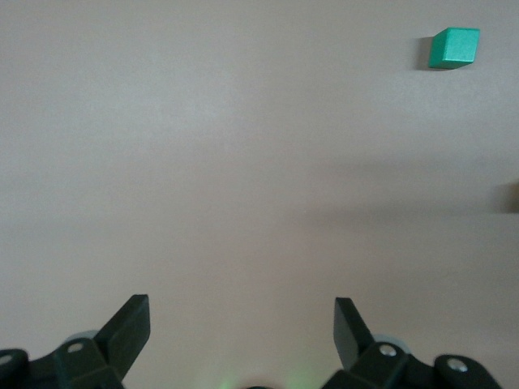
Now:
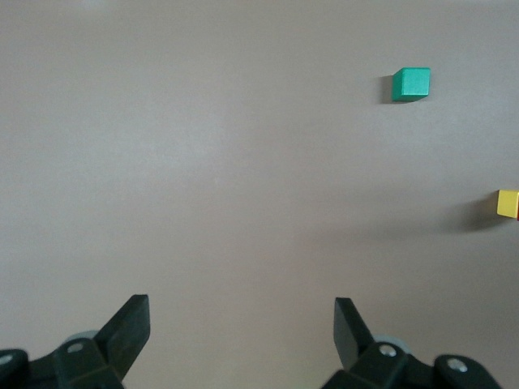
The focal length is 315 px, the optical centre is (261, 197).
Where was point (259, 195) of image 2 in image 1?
[272, 165]
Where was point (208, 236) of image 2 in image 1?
[214, 206]
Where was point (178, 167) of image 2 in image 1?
[185, 129]
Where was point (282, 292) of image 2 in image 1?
[290, 269]
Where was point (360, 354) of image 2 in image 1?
on the gripper
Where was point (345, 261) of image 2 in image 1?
[360, 240]
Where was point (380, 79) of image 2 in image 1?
[419, 40]
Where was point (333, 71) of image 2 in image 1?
[366, 28]
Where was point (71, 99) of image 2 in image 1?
[66, 44]
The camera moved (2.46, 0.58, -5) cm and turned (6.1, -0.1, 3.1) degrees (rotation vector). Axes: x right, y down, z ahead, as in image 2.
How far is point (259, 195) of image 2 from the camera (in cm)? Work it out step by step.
In image 1: (272, 165)
Lens distortion: small
Without the rotation = (272, 165) rotated by (-6.1, 0.1, -3.1) degrees = (272, 198)
Parallax in x = 272 - 259 = 13 px
Pixels from centre = 272 - 261 = 11 px
Depth = (focal length × move right - pixels from centre × move ahead) / parallax = (315 × 2.46 - 11 × (-5)) / 13 = (774.9 - (-55)) / 13 = 829.9 / 13 = 63.8 cm
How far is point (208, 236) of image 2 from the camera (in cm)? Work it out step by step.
In image 1: (214, 206)
Lens distortion: small
Without the rotation = (214, 206) rotated by (-6.1, 0.1, -3.1) degrees = (216, 242)
Parallax in x = 216 - 208 = 8 px, too small to triangulate
Estimated depth ≈ 64.8 cm
